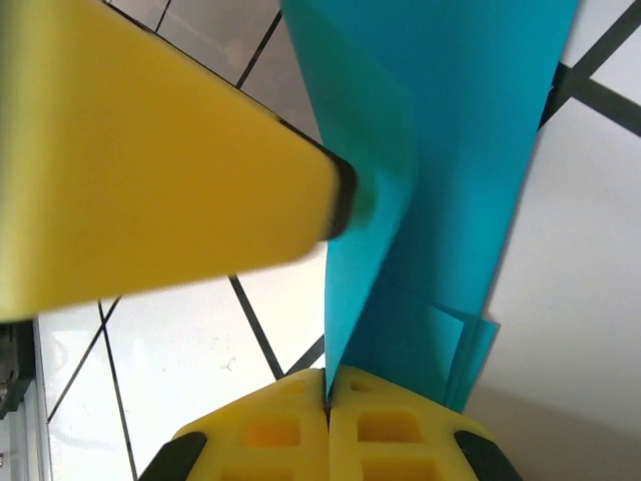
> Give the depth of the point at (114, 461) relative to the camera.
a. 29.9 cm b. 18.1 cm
b
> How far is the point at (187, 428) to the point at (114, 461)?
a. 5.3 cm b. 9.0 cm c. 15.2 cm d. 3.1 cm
c
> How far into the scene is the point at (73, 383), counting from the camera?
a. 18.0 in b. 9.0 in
b
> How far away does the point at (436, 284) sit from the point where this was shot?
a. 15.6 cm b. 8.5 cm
b
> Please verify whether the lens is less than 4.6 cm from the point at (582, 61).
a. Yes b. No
b
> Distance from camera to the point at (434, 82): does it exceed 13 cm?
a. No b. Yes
a
